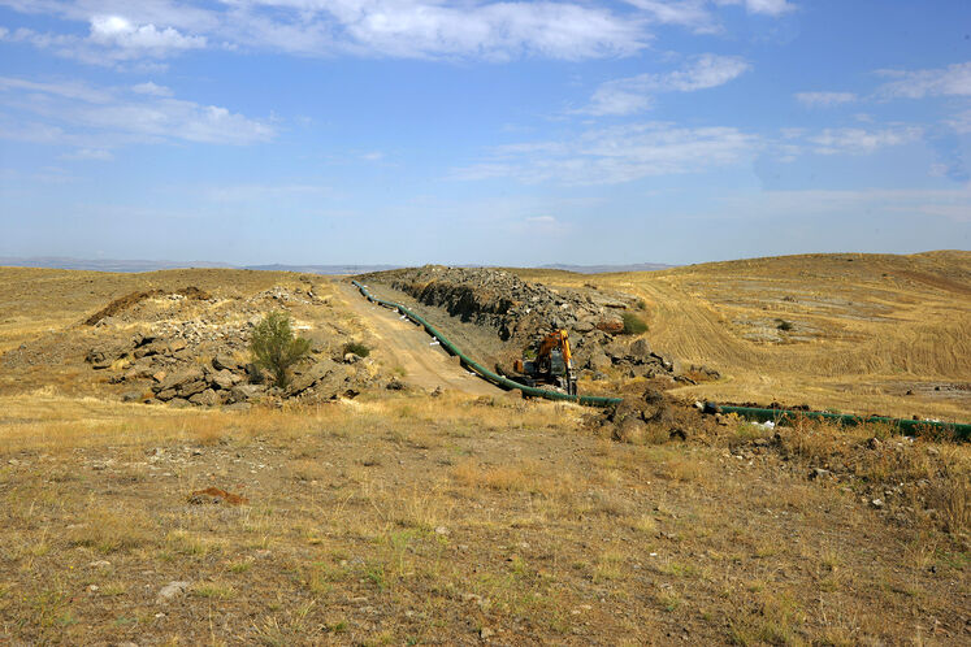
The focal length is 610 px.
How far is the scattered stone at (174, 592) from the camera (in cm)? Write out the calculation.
Edge pixels: (156, 598), (188, 583)
Real size ≈ 37.7 cm
Apparent size = √((188 - 156)² + (598 - 583)²) = 35 px
Depth = focal length × real size / apparent size = 610 × 37.7 / 35 = 657.1 cm
